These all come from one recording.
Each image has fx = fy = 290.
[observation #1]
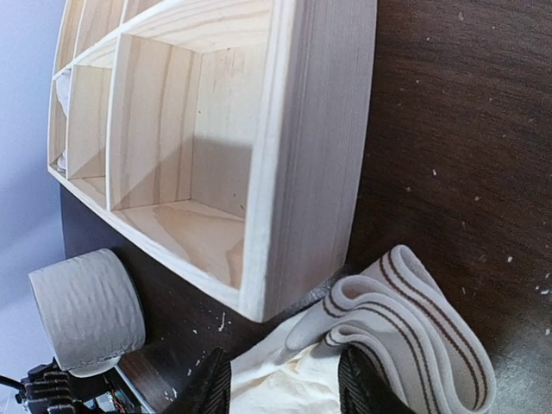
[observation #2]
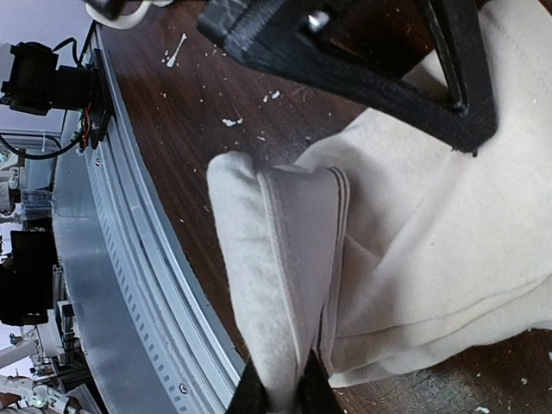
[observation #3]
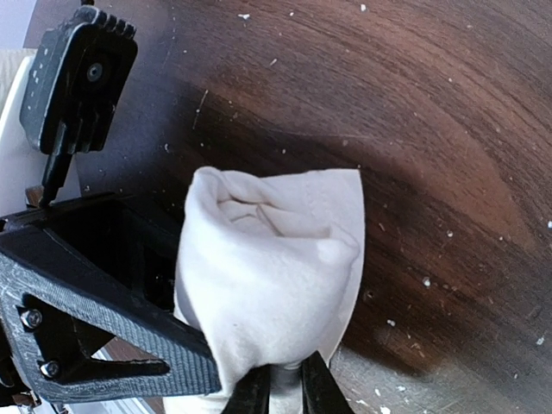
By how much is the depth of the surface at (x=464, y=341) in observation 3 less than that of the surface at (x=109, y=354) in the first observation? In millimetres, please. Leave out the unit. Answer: 121
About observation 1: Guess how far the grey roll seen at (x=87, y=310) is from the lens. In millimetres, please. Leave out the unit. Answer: 180
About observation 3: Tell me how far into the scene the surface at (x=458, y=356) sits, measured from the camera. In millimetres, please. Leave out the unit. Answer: 79
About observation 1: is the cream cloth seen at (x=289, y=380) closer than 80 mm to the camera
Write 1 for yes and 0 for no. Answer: 0
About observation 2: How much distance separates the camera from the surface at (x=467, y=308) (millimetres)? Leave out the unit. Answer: 87
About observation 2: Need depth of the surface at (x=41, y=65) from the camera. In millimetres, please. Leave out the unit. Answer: 256
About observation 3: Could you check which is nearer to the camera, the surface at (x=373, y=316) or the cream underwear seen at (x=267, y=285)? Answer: cream underwear seen at (x=267, y=285)
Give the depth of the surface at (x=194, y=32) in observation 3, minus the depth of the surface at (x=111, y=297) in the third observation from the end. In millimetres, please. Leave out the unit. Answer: -82
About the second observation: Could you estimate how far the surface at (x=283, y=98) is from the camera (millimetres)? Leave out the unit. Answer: 142
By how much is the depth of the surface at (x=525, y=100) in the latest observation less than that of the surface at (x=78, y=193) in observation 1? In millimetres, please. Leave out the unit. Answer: 86
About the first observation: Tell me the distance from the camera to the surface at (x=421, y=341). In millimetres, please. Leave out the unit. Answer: 82
